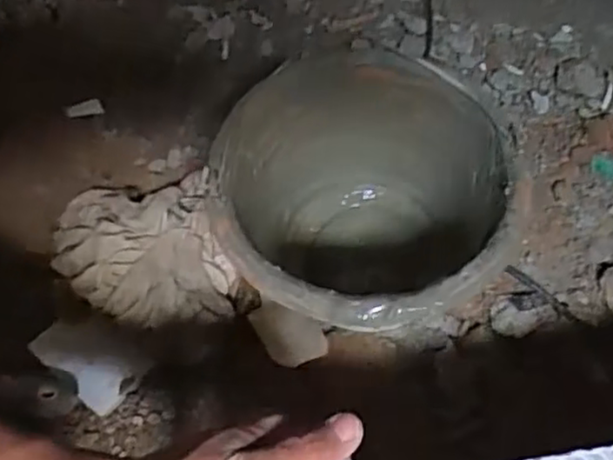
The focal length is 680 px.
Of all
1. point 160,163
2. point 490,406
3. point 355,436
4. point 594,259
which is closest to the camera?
point 355,436

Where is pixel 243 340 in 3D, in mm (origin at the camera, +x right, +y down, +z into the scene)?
(-56, 100, 633)

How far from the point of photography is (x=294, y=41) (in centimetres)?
87.3

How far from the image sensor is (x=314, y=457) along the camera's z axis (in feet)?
1.17

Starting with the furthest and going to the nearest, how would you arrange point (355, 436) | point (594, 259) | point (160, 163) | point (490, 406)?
point (160, 163) → point (594, 259) → point (490, 406) → point (355, 436)

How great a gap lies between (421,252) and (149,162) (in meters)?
0.32

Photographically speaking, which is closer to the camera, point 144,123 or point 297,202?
point 297,202

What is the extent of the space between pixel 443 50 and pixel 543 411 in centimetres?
45.7

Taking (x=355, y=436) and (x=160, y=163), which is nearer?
(x=355, y=436)

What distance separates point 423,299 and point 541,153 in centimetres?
35.7

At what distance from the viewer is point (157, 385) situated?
61.9 cm

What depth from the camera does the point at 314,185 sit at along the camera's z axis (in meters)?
0.68

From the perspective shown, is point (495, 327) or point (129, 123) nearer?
point (495, 327)

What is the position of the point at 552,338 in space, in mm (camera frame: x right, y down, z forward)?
(230, 102, 623)

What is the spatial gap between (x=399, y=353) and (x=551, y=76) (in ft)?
1.34

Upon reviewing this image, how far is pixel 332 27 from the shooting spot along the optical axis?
34.60 inches

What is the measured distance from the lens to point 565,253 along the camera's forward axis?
672 millimetres

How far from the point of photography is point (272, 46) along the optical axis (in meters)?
0.87

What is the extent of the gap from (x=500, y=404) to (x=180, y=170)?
0.42 meters

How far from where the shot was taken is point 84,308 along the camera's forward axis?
644mm

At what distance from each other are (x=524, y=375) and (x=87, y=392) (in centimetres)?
38.8

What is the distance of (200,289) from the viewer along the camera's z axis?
640 mm

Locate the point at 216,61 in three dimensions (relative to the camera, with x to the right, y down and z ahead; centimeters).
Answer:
(-11.4, -21.6, 86.6)
